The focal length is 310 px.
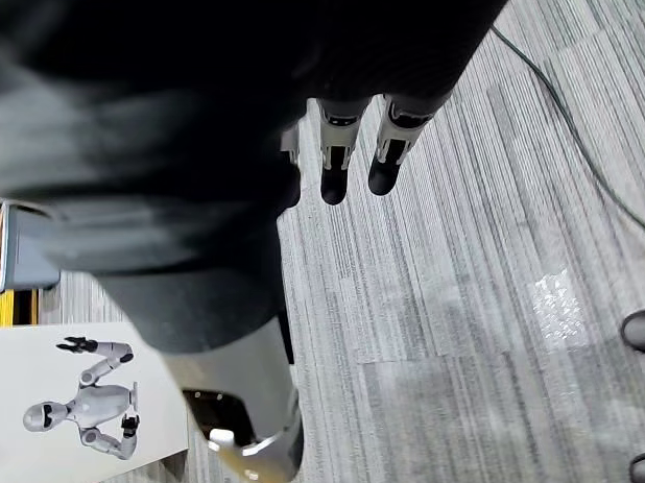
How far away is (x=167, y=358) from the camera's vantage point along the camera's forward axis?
63 millimetres

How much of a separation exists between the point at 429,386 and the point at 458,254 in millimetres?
243

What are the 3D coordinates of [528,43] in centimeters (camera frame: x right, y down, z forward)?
(34.6, -33.3, 54.6)

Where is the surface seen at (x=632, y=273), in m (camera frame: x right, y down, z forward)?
(0.435, 0.046, 0.446)

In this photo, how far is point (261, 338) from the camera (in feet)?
0.213

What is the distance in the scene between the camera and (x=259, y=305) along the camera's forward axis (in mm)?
62

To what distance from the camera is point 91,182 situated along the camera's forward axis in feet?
0.148

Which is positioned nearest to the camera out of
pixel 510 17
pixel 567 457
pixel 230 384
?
pixel 230 384

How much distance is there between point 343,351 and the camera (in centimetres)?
65.3

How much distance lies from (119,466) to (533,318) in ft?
3.299

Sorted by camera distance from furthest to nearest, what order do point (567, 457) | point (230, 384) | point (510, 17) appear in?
point (510, 17) → point (567, 457) → point (230, 384)

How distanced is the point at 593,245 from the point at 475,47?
536mm

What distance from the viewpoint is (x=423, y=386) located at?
56.7 cm

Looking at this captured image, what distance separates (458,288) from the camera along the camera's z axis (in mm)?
555

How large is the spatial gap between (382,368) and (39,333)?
79.6 cm

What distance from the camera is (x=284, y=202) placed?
64 mm

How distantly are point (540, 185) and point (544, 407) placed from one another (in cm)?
34.4

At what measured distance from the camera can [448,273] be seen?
1.857ft

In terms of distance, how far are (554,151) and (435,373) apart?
16.33 inches

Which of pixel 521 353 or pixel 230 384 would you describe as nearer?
pixel 230 384

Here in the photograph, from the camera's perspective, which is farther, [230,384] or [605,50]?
[605,50]

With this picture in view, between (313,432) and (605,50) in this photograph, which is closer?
(605,50)

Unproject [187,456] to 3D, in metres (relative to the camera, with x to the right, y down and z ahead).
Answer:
(-0.416, 0.661, 0.935)
